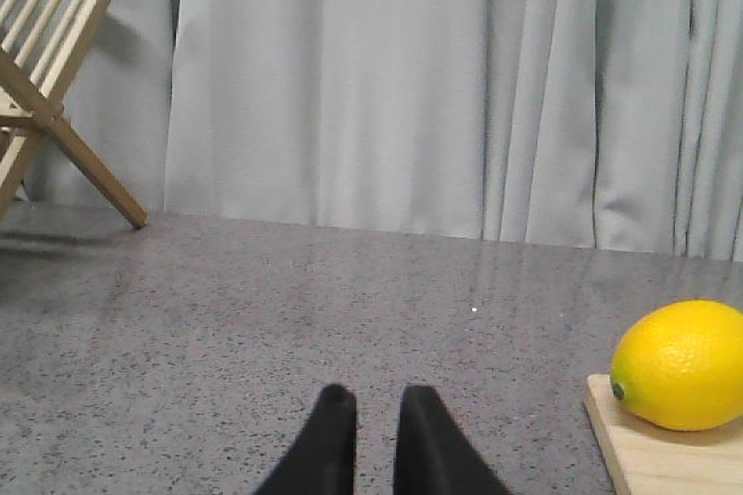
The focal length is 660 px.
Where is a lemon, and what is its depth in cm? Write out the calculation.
Position in the image: (692, 364)
Edges: (679, 301), (703, 430)
Size in pixels = sqrt((703 - 679)^2 + (430 - 301)^2) = 131 px
Real size ≈ 6.7 cm
Distance from the camera = focal length * real size / size in pixels = 660 * 6.7 / 131 = 33.8 cm
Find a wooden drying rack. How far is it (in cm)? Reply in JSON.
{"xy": [19, 100], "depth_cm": 50.8}
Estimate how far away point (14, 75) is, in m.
0.482
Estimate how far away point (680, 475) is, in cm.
32.2
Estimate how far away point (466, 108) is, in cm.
69.2
